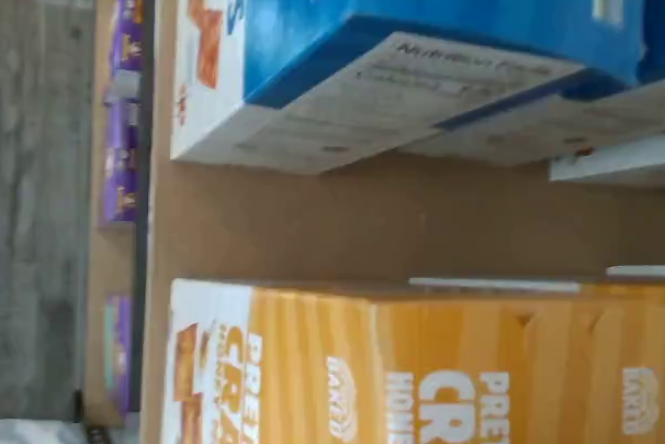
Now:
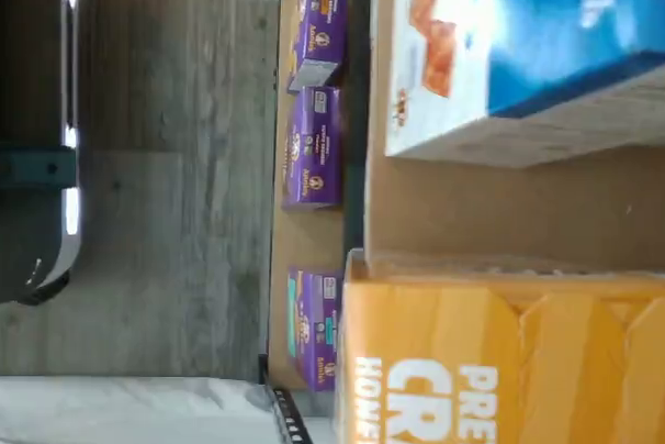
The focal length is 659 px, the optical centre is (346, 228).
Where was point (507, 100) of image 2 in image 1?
[257, 86]
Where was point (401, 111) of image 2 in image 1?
[181, 109]
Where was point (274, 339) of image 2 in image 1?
[90, 372]
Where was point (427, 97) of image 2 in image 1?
[201, 90]
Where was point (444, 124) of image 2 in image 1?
[214, 118]
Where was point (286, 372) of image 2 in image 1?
[103, 407]
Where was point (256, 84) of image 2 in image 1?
[69, 96]
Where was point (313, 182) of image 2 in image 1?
[128, 200]
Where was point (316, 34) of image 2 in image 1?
[131, 43]
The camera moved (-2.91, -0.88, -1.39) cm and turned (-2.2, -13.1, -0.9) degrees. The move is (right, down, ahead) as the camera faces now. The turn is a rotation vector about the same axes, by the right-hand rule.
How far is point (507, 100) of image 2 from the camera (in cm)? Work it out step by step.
In image 1: (257, 86)
Lens distortion: small
Without the rotation = (257, 86) rotated by (2.2, 13.1, 0.9) degrees = (411, 60)
Shift in x = 411 − 507 = -96 px
Pixels from centre = 411 − 346 = 65 px
Depth = (focal length × move right − pixels from centre × move ahead) / shift = (659 × (-2.91) − 65 × (-1.39)) / (-96) = (-1917.69 − (-90.35)) / (-96) = -1827.34 / (-96) = 19.0 cm
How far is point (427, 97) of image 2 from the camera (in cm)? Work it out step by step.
In image 1: (201, 90)
Lens distortion: small
Without the rotation = (201, 90) rotated by (2.2, 13.1, 0.9) degrees = (356, 66)
Shift in x = 356 − 427 = -71 px
Pixels from centre = 356 − 346 = 10 px
Depth = (focal length × move right − pixels from centre × move ahead) / shift = (659 × (-2.91) − 10 × (-1.39)) / (-71) = (-1917.69 − (-13.9)) / (-71) = -1903.79 / (-71) = 26.8 cm
